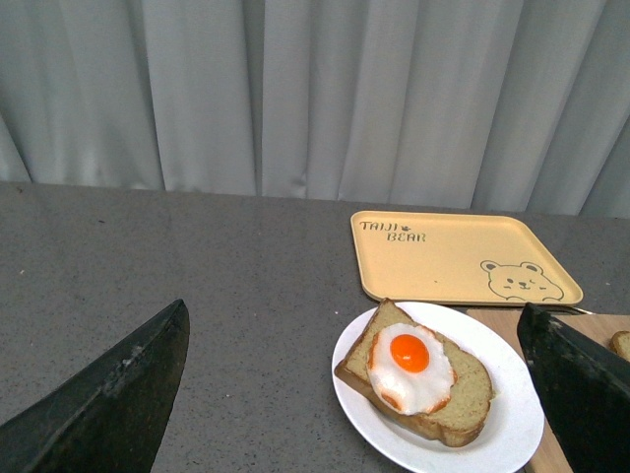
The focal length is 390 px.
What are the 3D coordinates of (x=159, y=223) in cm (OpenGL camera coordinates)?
(-25.6, 3.2, -65.0)

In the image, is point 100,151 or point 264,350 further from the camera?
point 100,151

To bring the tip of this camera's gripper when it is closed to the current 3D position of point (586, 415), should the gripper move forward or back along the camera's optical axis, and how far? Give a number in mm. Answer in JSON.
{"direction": "back", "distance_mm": 25}

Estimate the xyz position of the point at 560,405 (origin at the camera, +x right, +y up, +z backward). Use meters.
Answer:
(0.053, -0.035, -0.083)

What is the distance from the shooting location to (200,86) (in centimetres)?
63.4

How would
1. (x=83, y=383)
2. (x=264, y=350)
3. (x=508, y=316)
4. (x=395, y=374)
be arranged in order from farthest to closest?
(x=508, y=316), (x=264, y=350), (x=395, y=374), (x=83, y=383)

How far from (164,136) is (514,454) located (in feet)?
2.205

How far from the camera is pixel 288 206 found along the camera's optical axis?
0.726 metres

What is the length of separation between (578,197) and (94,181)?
92.7cm

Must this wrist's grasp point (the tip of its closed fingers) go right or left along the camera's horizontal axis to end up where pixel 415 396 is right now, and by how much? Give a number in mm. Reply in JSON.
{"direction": "right", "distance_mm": 81}

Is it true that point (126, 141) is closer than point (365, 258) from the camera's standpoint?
No

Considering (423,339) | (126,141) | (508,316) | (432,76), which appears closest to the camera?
(423,339)

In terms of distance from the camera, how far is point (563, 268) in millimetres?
610

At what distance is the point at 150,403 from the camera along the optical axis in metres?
0.079

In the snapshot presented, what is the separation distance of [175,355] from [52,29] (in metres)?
0.724

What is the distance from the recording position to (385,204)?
746 mm

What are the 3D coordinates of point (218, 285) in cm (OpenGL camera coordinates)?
(-13.0, -5.8, -53.0)

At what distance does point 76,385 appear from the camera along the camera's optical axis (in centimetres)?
6.7

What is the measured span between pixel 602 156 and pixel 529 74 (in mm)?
214

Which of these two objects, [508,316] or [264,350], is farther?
[508,316]

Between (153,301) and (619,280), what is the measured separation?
67.7 cm

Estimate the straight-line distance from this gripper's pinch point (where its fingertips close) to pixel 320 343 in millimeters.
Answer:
366

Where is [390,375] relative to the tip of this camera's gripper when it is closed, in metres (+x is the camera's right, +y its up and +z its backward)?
(0.059, -0.098, -0.250)

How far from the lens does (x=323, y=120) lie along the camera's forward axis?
0.667m

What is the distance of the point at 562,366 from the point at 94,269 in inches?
22.95

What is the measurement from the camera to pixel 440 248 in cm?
63.4

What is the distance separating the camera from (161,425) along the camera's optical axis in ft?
0.278
